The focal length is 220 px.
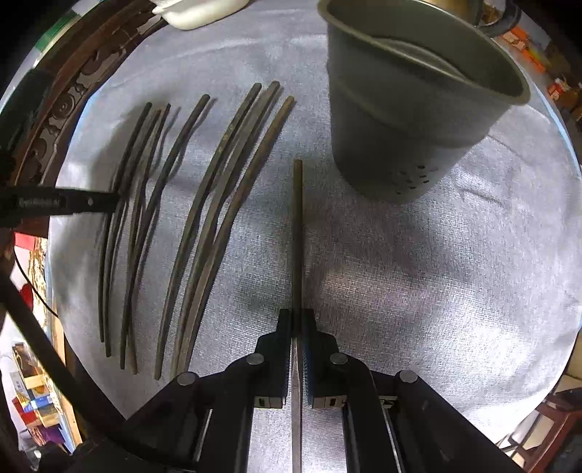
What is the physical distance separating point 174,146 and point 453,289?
7.76 inches

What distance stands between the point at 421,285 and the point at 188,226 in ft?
0.436

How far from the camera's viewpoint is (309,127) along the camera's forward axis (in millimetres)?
116

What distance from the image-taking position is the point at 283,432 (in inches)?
4.12

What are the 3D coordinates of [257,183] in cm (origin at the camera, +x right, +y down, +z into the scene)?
(-2.0, -4.0, 11.7)

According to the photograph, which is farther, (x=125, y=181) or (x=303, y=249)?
(x=125, y=181)

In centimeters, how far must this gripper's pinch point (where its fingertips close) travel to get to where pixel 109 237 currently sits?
15.6

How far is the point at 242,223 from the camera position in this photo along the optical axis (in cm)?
11.6

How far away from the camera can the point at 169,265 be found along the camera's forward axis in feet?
0.396

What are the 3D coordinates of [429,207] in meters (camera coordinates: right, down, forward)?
(0.073, -0.027, 0.104)

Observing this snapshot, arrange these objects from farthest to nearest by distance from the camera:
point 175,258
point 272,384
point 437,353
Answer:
1. point 175,258
2. point 437,353
3. point 272,384

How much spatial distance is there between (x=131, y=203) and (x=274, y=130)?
0.378 feet

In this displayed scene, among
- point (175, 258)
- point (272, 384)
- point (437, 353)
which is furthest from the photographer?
point (175, 258)

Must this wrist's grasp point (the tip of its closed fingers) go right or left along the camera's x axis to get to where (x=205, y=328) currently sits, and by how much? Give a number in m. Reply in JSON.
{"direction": "left", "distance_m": 0.051}

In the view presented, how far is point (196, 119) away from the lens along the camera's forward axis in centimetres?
12.8

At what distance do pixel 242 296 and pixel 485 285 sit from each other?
0.462ft

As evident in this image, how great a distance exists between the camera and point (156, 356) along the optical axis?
0.118m

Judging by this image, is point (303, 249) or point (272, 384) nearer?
point (272, 384)

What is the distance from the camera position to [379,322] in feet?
0.338

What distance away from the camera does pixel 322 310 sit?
0.352 ft

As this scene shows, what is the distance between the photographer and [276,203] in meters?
0.115

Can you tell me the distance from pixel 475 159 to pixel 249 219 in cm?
15.1

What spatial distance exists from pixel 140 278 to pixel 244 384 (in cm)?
10.9

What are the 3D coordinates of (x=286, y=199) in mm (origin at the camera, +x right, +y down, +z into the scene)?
(-4, -30, 114)

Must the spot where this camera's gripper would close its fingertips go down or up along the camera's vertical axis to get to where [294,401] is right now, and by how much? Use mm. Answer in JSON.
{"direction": "down", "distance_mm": 44}

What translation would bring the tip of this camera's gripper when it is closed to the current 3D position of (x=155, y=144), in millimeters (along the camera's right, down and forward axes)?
(-108, -122, 2)
